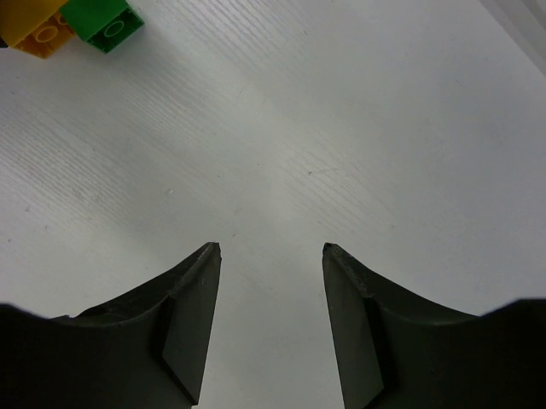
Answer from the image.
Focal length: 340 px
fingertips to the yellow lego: 0.17 m.
